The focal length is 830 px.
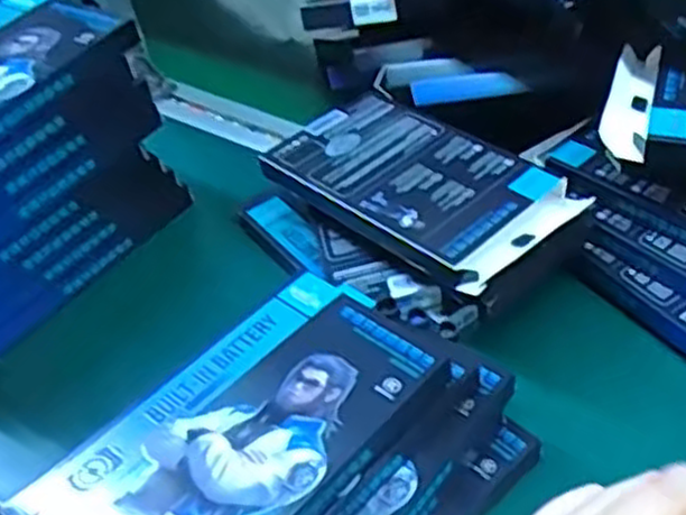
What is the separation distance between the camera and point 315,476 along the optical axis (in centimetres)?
33.5

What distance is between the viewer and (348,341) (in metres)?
0.38

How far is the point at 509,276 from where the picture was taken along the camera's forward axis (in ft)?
1.43

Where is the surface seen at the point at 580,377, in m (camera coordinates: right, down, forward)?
(0.136, 0.069, 0.463)

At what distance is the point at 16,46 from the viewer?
1.693 ft

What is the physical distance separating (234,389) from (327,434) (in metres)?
0.05

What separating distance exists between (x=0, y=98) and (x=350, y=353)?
245 millimetres

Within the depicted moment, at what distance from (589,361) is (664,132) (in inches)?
5.45

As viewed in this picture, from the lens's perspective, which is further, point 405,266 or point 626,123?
point 405,266

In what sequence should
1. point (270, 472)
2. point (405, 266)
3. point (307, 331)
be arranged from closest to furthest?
1. point (270, 472)
2. point (307, 331)
3. point (405, 266)

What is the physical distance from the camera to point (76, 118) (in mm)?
514

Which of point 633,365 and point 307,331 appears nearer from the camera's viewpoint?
point 307,331

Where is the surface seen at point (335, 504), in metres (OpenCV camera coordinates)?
(-0.002, 0.102, 0.346)

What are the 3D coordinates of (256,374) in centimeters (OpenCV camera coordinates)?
(-3.7, 5.2, 37.8)

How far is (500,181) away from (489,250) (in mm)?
52

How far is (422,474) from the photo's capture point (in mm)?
376

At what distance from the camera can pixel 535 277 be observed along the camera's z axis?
1.530 ft

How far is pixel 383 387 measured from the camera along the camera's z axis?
36.0cm

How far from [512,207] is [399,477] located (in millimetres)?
165

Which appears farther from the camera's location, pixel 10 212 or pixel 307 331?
pixel 10 212

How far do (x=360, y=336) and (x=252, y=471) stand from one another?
0.259ft

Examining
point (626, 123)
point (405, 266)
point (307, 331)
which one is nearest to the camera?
point (307, 331)

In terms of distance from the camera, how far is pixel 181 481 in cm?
34.4
